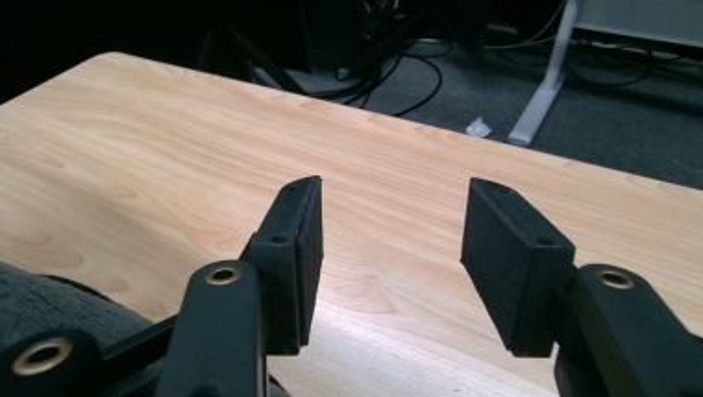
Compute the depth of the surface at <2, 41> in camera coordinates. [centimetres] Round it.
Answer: Approximately 98 cm.
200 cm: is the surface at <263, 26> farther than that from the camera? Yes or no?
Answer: no
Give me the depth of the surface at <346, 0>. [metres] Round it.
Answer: I'd estimate 1.35 m.
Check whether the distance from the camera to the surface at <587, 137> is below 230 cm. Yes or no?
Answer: yes
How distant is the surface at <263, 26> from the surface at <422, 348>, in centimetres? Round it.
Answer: Looks like 146 cm.
